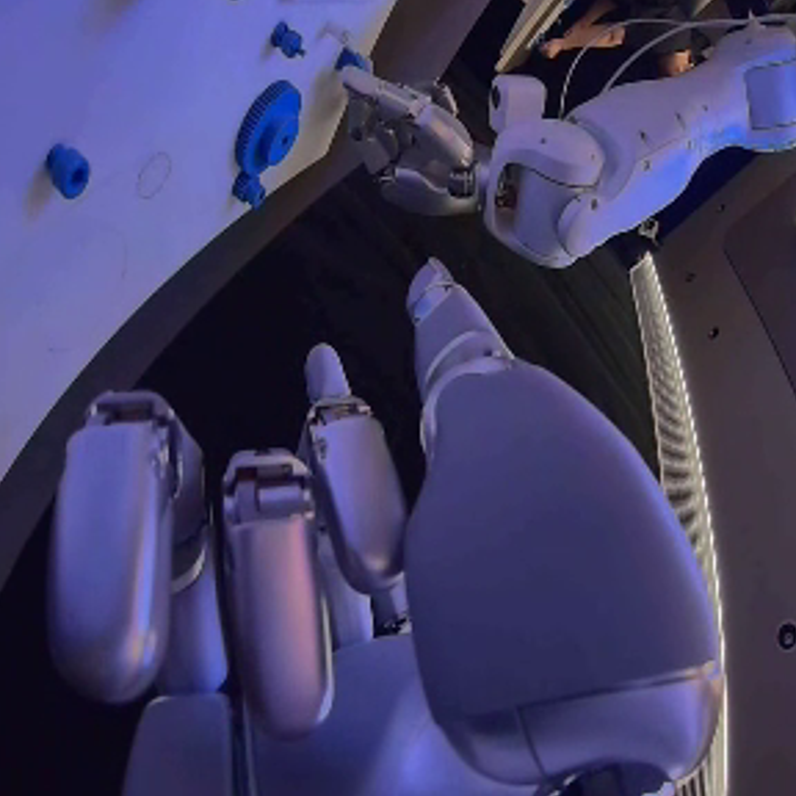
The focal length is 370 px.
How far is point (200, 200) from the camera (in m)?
0.208
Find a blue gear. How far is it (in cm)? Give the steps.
Pixel: (269, 131)
Edge pixels: (236, 187), (294, 87)
Span in pixels = √((294 − 236)² + (187 − 87)²) = 116 px
Actual span ≈ 7.3 cm
Depth = focal length × actual span ÷ span in pixels = 370 × 7.3 ÷ 116 = 23.3 cm
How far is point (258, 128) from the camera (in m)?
0.202
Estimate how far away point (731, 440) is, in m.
1.376
